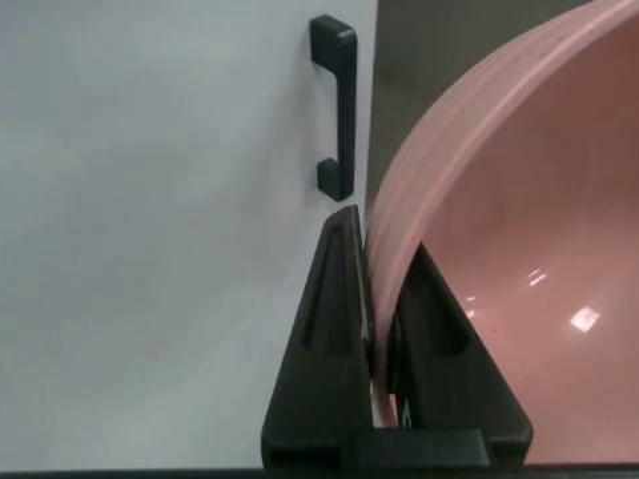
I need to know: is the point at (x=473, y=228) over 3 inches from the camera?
Yes
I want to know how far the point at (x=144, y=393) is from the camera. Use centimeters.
About 26.9 centimeters
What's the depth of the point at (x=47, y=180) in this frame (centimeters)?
About 15.7 centimeters
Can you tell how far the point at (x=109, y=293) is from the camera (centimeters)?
About 20.6 centimeters
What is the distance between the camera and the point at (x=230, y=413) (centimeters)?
About 36.0 centimeters
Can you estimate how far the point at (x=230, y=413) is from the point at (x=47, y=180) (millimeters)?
About 262 millimeters
